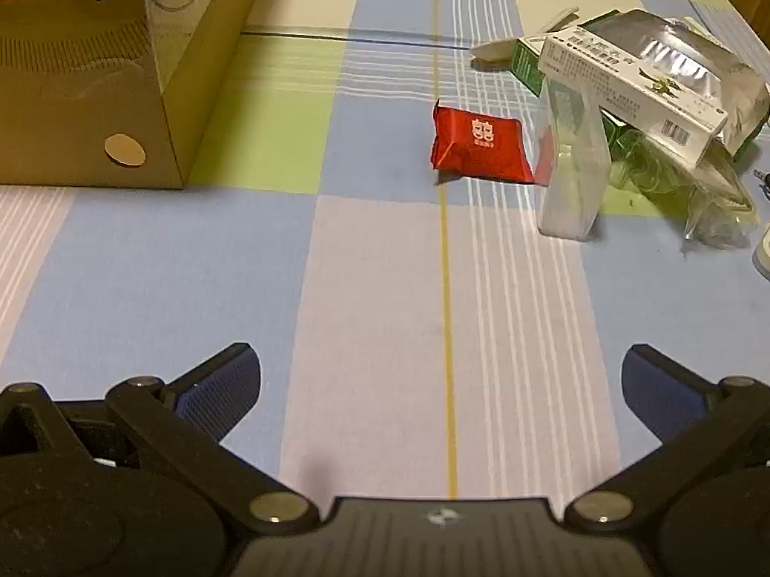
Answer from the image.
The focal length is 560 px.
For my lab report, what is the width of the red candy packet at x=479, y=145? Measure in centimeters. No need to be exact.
About 4 cm
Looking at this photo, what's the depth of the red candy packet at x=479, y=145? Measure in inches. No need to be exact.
About 12 in
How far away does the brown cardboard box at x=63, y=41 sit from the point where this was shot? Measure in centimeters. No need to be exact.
About 20 cm
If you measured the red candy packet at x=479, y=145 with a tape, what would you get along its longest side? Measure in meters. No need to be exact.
About 0.06 m
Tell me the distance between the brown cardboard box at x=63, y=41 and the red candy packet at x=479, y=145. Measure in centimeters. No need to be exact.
About 23 cm
